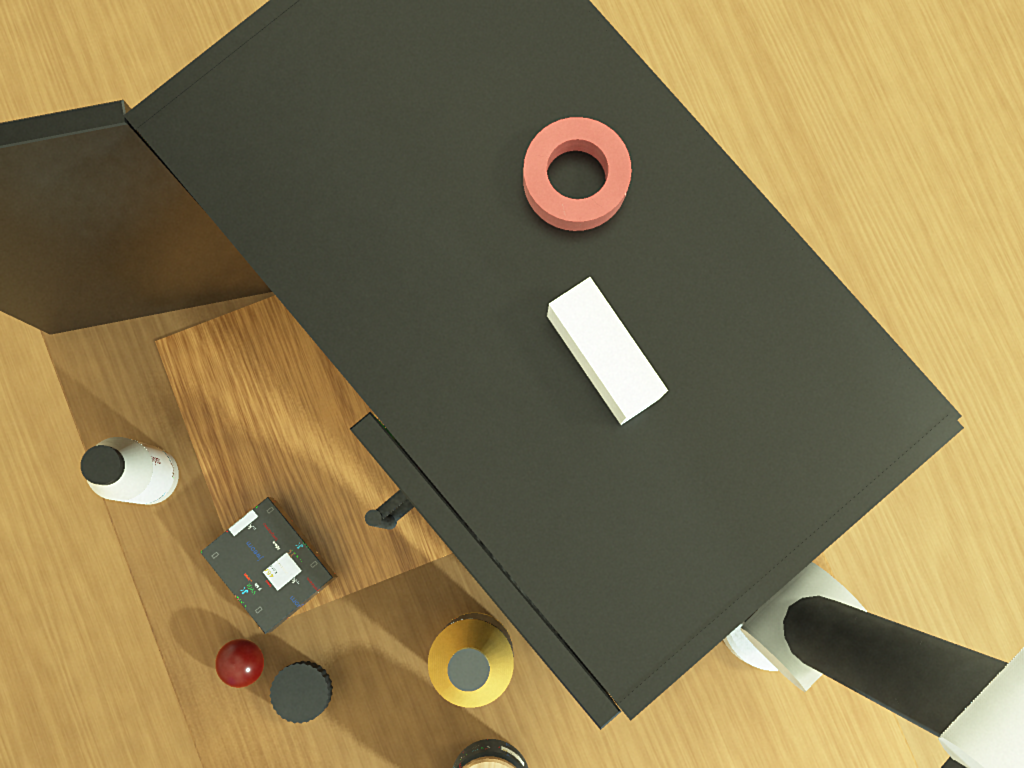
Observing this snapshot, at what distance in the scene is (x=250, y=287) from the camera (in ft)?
3.579

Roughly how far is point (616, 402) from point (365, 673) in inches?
21.19

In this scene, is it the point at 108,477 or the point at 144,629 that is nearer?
the point at 108,477

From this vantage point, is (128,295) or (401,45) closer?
(401,45)

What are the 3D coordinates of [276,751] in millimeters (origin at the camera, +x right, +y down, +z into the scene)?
(-197, 307, 1074)

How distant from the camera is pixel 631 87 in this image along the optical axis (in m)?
0.687

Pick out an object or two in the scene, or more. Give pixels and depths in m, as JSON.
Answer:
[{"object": "cap", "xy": [301, 692], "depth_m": 1.054}, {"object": "box", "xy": [268, 564], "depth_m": 1.062}]

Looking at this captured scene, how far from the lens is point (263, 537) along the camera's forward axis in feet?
3.493

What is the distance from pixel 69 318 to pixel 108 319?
38mm

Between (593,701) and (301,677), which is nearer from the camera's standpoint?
(593,701)

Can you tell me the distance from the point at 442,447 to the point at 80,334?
576 millimetres

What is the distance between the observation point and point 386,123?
26.92 inches

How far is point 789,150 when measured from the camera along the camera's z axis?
1893mm

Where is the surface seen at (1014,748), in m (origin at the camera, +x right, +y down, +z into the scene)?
(0.221, 0.160, 0.565)

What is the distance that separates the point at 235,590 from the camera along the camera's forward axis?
1.059 m

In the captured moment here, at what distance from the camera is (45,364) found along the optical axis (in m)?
1.848

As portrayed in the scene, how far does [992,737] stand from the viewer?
57.2 centimetres

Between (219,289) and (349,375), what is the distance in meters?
0.447
